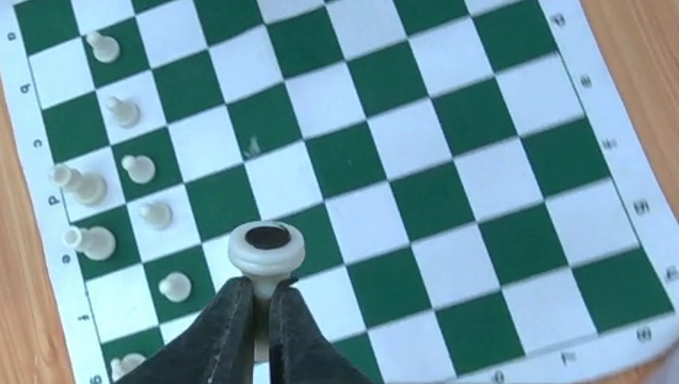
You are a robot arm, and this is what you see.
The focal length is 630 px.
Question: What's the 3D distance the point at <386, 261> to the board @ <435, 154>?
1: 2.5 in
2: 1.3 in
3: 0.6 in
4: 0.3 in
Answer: 1

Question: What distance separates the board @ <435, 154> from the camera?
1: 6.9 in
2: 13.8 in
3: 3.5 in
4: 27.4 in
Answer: 2

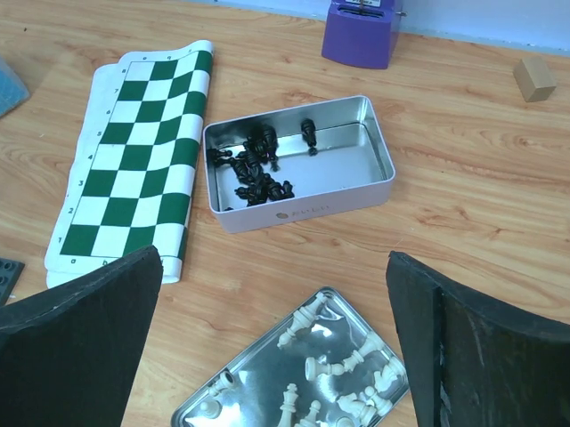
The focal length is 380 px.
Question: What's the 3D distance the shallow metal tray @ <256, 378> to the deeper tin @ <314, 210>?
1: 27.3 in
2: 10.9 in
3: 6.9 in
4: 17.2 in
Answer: 3

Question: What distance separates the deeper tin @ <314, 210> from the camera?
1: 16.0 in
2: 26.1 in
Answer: 1

